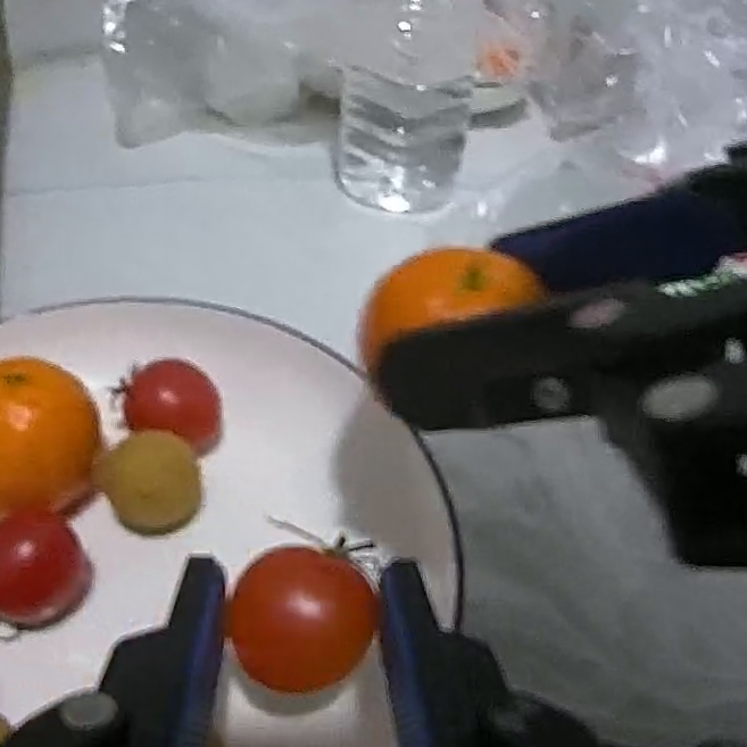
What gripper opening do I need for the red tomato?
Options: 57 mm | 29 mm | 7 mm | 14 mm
29 mm
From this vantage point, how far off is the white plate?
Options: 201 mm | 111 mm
201 mm
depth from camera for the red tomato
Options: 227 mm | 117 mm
117 mm
